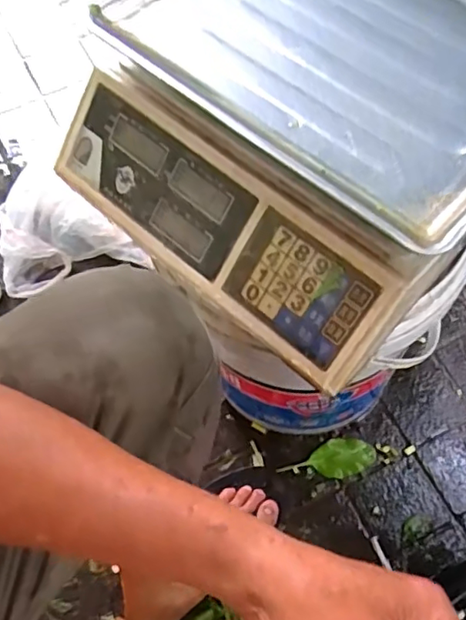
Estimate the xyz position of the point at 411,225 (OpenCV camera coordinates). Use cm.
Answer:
(11.6, -5.4, 38.1)

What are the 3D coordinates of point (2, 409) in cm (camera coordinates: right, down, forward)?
(-11.3, 5.0, 28.8)

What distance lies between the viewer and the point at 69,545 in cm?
28.0

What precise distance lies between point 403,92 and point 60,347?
30.6 cm

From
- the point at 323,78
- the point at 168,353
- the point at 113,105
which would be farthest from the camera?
the point at 113,105

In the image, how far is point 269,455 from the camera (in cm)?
77.4

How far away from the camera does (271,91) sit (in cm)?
44.7

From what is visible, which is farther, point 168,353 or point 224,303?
point 224,303

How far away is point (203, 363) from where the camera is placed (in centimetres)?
37.3

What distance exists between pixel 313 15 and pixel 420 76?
103 millimetres

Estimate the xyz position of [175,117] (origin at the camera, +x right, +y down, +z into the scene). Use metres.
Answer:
(-0.043, -0.145, 0.470)

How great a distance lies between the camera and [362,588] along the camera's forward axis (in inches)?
9.75

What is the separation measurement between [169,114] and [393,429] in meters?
0.51

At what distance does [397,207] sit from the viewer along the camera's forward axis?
1.287 ft

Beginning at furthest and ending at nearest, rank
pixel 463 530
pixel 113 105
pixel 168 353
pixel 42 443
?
pixel 463 530 → pixel 113 105 → pixel 168 353 → pixel 42 443

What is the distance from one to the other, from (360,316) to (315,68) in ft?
0.63

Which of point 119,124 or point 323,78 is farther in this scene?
point 119,124

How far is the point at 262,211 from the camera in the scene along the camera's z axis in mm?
444

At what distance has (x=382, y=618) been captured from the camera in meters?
0.24

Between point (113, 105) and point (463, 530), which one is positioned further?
point (463, 530)

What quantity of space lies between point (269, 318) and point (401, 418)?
1.361 feet

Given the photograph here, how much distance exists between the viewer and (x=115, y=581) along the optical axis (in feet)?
2.35

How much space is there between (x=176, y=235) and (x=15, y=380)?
0.20 meters
